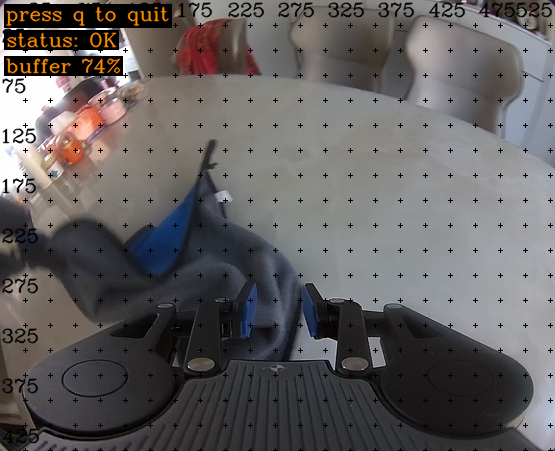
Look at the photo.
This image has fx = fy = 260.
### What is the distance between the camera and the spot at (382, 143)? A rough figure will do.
Around 37cm

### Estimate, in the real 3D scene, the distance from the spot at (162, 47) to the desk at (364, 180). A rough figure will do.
Around 314cm

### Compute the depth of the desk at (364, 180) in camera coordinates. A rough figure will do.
Around 33cm

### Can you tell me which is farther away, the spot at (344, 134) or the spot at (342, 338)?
The spot at (344, 134)

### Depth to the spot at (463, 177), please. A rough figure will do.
Around 31cm

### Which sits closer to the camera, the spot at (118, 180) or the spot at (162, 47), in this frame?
The spot at (118, 180)

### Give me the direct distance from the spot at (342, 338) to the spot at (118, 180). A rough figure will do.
Around 54cm

